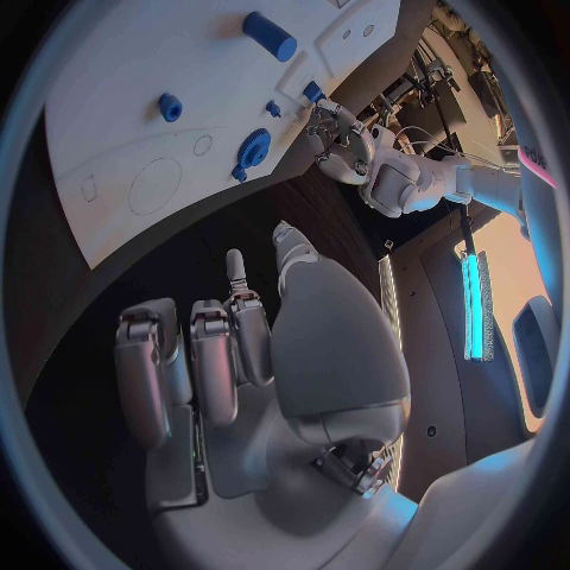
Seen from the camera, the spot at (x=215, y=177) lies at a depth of 8.3 in.
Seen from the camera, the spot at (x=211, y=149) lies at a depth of 6.1 in.
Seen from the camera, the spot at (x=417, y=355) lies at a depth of 45.2 in.
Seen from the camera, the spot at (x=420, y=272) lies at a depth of 65.0 in.
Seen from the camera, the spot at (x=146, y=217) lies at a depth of 5.7 in.
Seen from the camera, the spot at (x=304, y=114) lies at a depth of 9.4 in.
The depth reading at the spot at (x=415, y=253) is 75.9 in.
